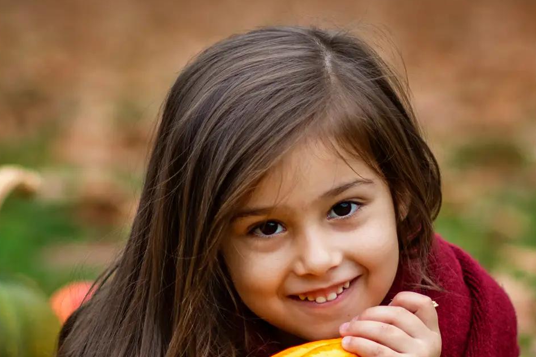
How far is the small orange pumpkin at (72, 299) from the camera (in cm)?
480.1
